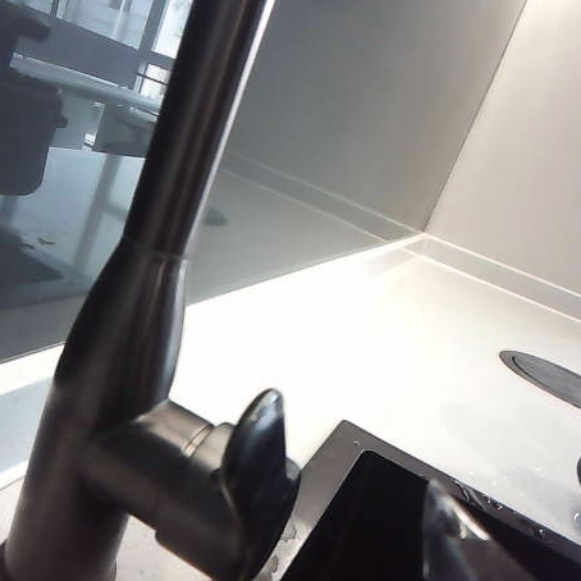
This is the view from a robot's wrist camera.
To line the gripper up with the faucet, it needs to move 35mm left.
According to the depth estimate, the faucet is 191mm from the camera.
